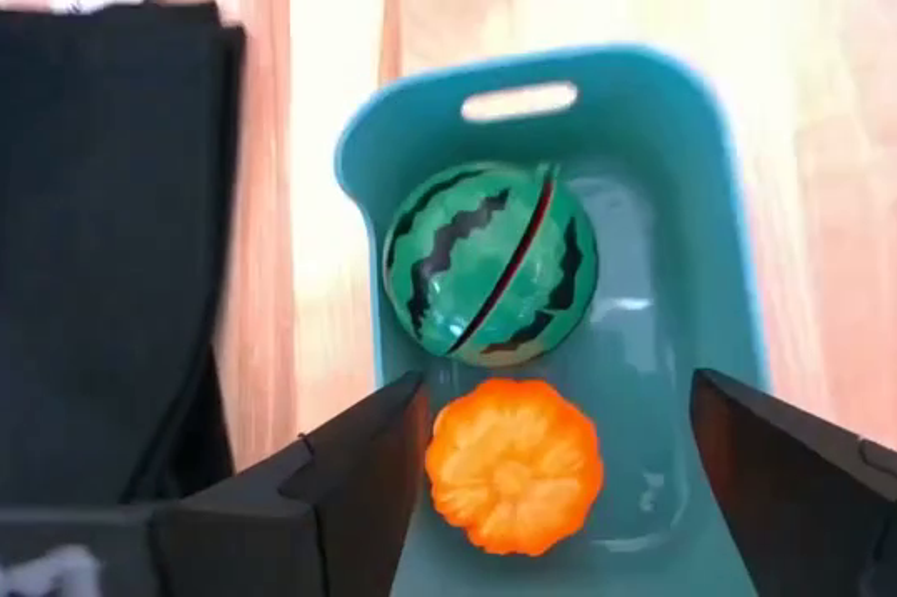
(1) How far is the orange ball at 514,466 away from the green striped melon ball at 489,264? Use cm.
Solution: roughly 5.2 cm
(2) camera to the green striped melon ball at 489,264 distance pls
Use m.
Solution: roughly 0.133 m
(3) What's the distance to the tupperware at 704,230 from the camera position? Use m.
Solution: roughly 0.149 m
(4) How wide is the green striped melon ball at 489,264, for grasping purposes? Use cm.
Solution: roughly 5.7 cm
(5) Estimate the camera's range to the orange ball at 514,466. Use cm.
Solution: roughly 13.9 cm
